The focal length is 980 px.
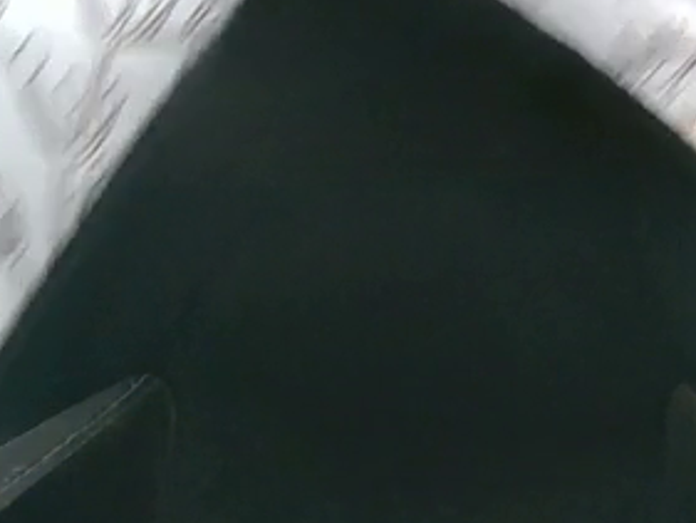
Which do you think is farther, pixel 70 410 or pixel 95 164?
pixel 95 164

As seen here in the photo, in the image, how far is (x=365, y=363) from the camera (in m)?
0.16

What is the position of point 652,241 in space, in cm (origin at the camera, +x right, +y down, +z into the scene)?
(4.8, -0.3, 15.1)

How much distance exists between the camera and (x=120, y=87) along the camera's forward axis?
5.82 inches

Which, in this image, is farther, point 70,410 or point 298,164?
point 298,164

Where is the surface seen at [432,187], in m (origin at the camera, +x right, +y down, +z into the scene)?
(0.013, -0.012, 0.152)

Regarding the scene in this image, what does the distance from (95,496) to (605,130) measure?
0.09 metres

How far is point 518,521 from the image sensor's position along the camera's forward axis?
0.544 feet

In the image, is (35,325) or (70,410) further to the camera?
(35,325)

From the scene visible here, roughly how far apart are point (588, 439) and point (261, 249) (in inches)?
2.48

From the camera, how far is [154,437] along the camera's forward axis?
0.15m

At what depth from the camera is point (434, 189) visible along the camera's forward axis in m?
0.15

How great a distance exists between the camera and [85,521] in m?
0.12

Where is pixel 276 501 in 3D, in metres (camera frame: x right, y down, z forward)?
(-0.012, 0.042, 0.172)

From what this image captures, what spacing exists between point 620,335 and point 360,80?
0.191 feet

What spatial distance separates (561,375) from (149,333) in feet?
0.23

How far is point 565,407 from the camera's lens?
15.9 cm

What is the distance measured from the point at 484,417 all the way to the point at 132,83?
77mm

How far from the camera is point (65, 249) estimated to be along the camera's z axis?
158mm

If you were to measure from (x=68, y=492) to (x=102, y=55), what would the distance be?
0.216 ft

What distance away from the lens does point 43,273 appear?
0.16 m
